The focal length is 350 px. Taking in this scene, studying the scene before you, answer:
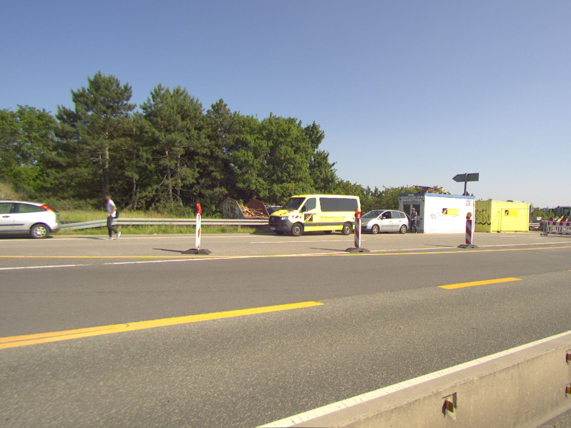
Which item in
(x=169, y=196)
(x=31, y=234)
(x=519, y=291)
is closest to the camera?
(x=519, y=291)

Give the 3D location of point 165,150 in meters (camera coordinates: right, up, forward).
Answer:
(-9.72, 4.98, 28.98)

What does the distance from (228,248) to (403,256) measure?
5.66m

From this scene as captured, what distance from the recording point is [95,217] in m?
18.0

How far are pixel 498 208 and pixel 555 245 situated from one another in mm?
14251

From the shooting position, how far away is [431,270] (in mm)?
9053

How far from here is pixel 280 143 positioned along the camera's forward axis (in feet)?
100

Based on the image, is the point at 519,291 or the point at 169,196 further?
the point at 169,196

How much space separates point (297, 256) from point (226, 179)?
26.0 m

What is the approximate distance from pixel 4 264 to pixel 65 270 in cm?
158

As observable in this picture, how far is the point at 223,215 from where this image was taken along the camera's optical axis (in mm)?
24448

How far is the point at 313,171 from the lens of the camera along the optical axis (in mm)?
33156

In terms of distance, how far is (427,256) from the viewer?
11.5 m

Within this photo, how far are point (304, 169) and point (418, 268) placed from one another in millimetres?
23671

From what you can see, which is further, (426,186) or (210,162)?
(210,162)

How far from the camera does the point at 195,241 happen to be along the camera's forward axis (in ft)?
43.1

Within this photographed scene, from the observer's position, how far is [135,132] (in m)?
28.4

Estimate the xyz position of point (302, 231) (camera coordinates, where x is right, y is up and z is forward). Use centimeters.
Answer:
(101, -100, 2078)

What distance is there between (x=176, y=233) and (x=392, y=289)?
1289cm

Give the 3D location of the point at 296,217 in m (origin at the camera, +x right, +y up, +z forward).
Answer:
(0.62, -0.17, 18.96)

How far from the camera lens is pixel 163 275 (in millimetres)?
7460

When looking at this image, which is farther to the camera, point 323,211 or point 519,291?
point 323,211

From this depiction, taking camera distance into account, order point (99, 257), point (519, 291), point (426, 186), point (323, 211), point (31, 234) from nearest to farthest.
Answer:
point (519, 291), point (99, 257), point (31, 234), point (323, 211), point (426, 186)
